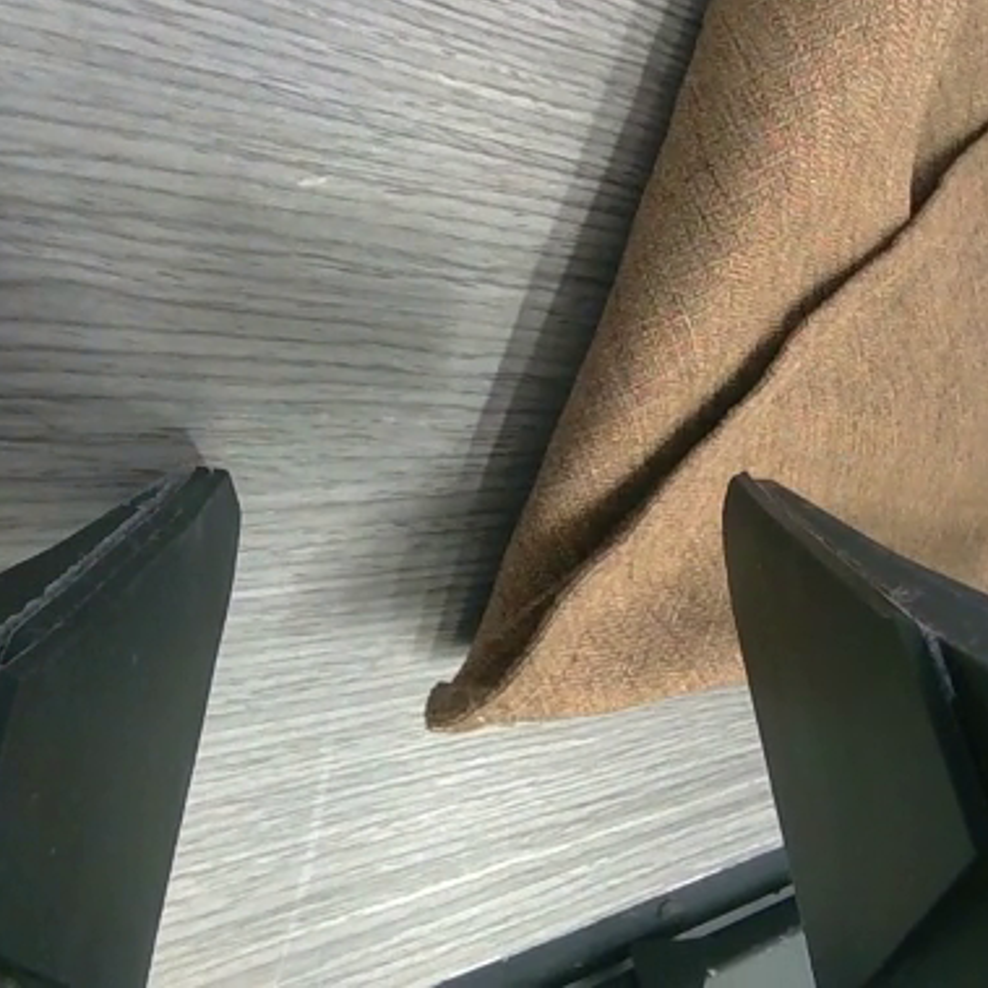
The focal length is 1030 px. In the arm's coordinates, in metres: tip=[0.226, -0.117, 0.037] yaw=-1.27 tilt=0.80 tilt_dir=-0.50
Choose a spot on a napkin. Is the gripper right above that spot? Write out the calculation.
Napkin: pixel (916, 207)
Where the gripper would land: (381, 433)
Gap right in the picture ≈ 0.134 m
Gap up in the picture ≈ 0.023 m
Picture right, in the arm's axes = (cos(yaw), sin(yaw)) = (cos(-1.27), sin(-1.27)) = (0.296, -0.955)
Picture up, in the arm's axes = (-sin(yaw), cos(yaw)) = (0.955, 0.296)
Move = gap right · picture right + gap up · picture up = 0.134 · (0.296, -0.955) + 0.023 · (0.955, 0.296) = (0.062, -0.121) m
New position = tip + move = (0.226, -0.117) + (0.062, -0.121) = (0.288, -0.238) m
Distance to move = √(0.062² + (-0.121)²) = 0.136 m
Lined up (within 0.02 m)? 0.136 ≥ 0.02, so no
